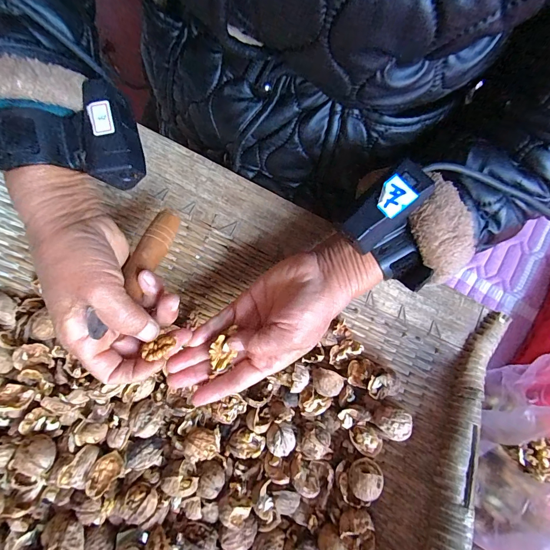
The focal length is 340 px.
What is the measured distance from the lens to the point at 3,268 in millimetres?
314

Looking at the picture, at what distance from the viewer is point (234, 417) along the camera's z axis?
13.23 inches

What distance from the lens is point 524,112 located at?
227mm

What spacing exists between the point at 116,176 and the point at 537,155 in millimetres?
297

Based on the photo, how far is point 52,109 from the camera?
0.739 ft

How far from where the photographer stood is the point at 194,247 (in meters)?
0.33

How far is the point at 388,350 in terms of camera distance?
0.35m

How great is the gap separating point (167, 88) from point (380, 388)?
370 millimetres

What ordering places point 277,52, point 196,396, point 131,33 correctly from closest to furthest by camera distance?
point 277,52 → point 196,396 → point 131,33

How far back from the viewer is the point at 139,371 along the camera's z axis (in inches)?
9.53

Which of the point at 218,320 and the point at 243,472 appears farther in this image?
the point at 243,472

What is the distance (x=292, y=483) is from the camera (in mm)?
328

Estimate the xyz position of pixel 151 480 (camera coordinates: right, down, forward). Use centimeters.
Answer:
(-11.4, 19.0, 31.0)

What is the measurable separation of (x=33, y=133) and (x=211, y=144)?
16.4 cm

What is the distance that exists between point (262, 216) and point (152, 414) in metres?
0.22

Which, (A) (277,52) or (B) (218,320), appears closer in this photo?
(A) (277,52)

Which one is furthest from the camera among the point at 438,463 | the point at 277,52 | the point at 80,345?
the point at 438,463

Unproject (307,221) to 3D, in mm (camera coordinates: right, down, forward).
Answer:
(32, -53, 333)

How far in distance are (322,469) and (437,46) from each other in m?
0.35

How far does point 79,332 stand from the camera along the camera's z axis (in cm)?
22.0

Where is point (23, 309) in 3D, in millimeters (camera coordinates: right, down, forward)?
(-232, 32, 309)

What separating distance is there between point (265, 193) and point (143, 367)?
0.632ft

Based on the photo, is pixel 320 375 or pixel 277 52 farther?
pixel 320 375
